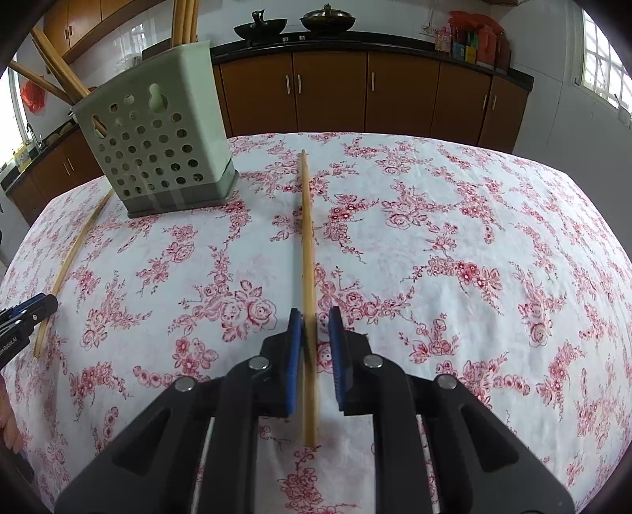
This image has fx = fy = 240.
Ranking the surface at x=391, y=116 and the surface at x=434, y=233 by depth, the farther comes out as the surface at x=391, y=116.
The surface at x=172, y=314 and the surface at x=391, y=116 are 1388 mm apart.
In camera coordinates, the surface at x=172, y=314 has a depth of 131 mm.
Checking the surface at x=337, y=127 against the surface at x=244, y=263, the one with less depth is the surface at x=244, y=263.
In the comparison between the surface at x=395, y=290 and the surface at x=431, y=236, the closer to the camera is the surface at x=395, y=290.
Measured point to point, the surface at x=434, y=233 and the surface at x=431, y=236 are 5 mm apart.
